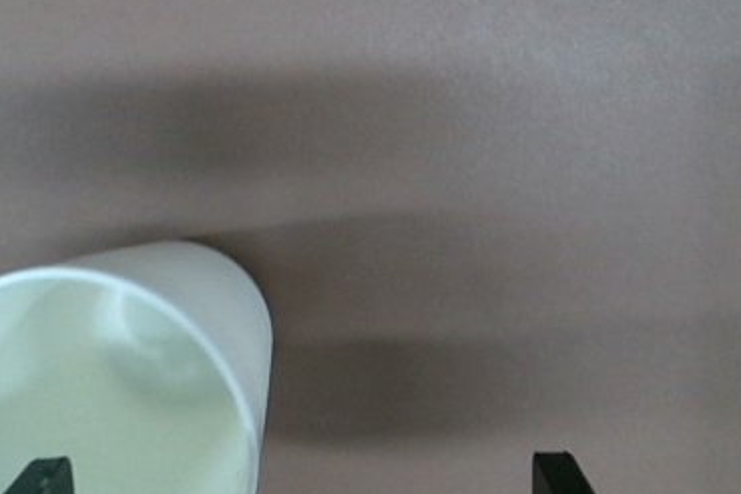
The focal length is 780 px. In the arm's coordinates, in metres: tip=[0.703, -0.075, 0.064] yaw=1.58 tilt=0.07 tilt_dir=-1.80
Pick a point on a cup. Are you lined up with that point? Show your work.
Cup: at (119, 362)
Going straight down, the gripper lands at: (331, 365)
Error right in the picture ≈ -0.064 m
Error up in the picture ≈ 0.002 m
Picture right, in the arm's axes = (cos(yaw), sin(yaw)) = (cos(1.58), sin(1.58)) = (-0.009, 1.000)
Picture up, in the arm's axes = (-sin(yaw), cos(yaw)) = (-1.000, -0.009)
Move = error right · picture right + error up · picture up = -0.064 · (-0.009, 1.000) + 0.002 · (-1.000, -0.009) = (-0.001, -0.064) m
New position = tip + move = (0.703, -0.075) + (-0.001, -0.064) = (0.702, -0.139) m
Length of the move = √((-0.001)² + (-0.064)²) = 0.064 m
Lined up (within 0.02 m)? 0.064 ≥ 0.02, so no
